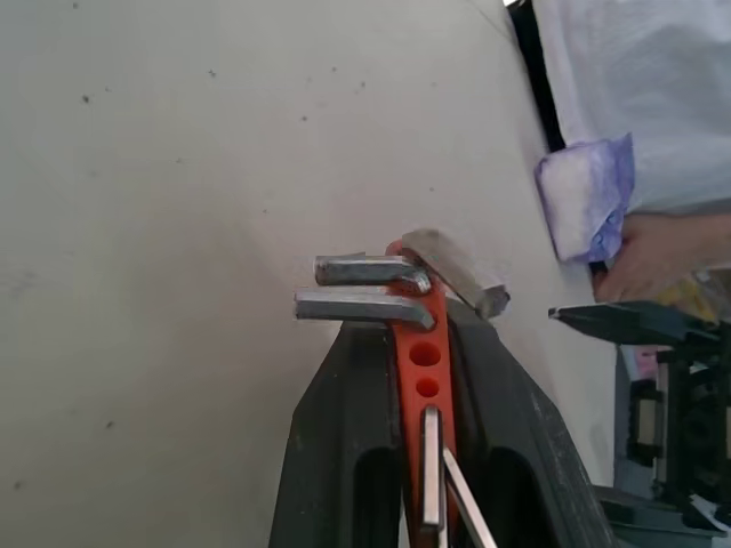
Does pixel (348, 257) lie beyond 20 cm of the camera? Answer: nope
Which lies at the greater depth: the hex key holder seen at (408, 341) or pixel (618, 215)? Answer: pixel (618, 215)
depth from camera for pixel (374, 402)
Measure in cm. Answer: about 6.4 cm
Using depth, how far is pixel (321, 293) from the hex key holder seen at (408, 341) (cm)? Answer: about 1.6 cm
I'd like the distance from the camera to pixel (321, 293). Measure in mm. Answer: about 74 mm
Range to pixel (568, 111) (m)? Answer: about 0.516 m
